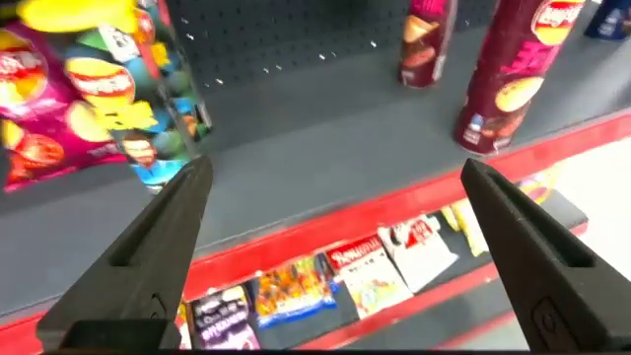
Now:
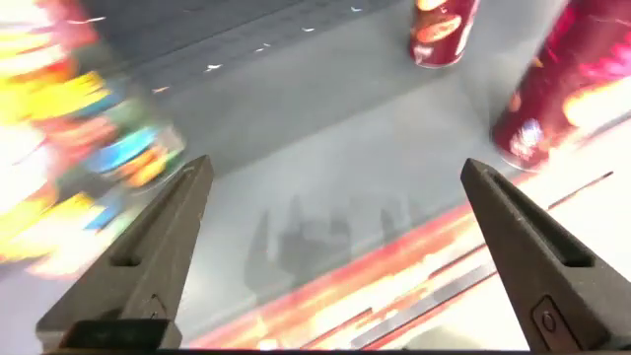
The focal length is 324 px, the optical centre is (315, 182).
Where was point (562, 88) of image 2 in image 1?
[491, 84]
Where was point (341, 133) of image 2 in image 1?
[339, 125]
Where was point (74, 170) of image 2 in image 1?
[159, 83]
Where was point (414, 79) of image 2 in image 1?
[401, 96]
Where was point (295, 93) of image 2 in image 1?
[307, 97]
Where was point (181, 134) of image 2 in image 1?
[215, 117]
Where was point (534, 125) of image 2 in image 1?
[479, 117]
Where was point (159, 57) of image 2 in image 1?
[208, 60]
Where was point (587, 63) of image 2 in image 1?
[503, 64]
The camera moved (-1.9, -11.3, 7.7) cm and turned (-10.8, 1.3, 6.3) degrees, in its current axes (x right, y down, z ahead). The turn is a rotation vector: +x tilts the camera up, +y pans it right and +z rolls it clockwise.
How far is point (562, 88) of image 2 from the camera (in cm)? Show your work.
Match in image 1: (491, 84)
Lens distortion: small
Corrected for the turn = (491, 84) rotated by (10.8, -1.3, -6.3) degrees = (480, -6)
Disparity in y = -6 - 88 = -94 px
Pixels from centre = -6 - 182 = -188 px
Depth = (focal length × move down - pixels from centre × move ahead) / disparity = (324 × (-11.3) - (-188) × 7.7) / (-94) = (-3661.2 - (-1447.6)) / (-94) = -2213.6 / (-94) = 23.5 cm
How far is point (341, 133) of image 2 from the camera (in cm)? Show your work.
Match in image 1: (339, 125)
Lens distortion: small
Corrected for the turn = (339, 125) rotated by (10.8, -1.3, -6.3) degrees = (322, 57)
Disparity in y = 57 - 133 = -76 px
Pixels from centre = 57 - 182 = -125 px
Depth = (focal length × move down - pixels from centre × move ahead) / disparity = (324 × (-11.3) - (-125) × 7.7) / (-76) = (-3661.2 - (-962.5)) / (-76) = -2698.7 / (-76) = 35.5 cm
